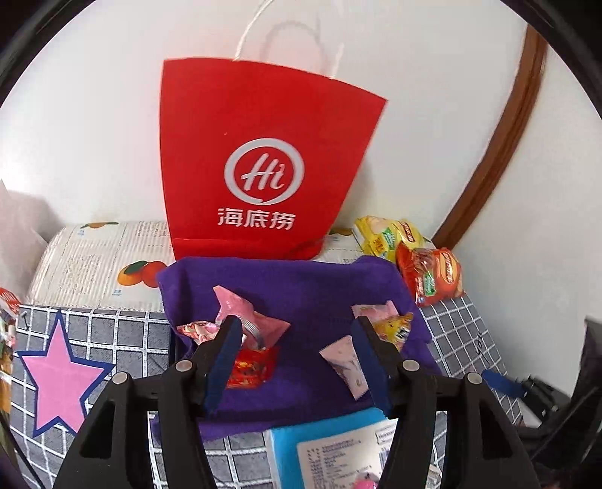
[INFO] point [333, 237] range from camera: 45 centimeters
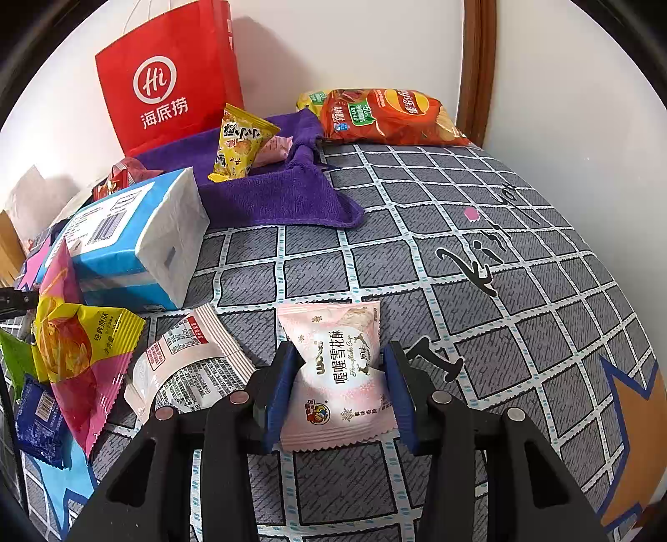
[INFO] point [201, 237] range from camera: 18 centimeters
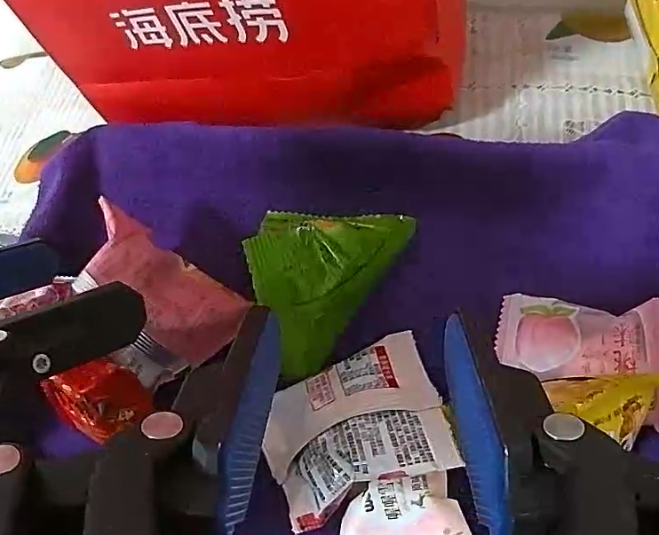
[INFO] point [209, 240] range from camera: 27 centimeters
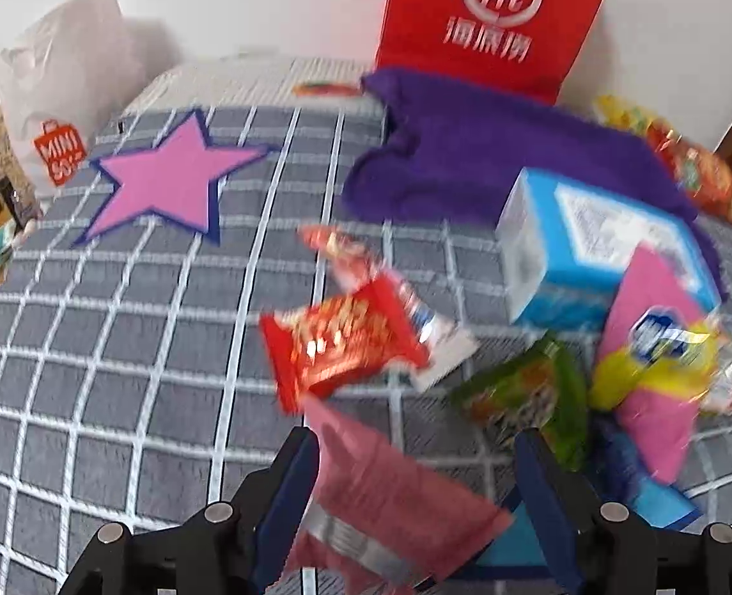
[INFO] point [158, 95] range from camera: 38 centimeters
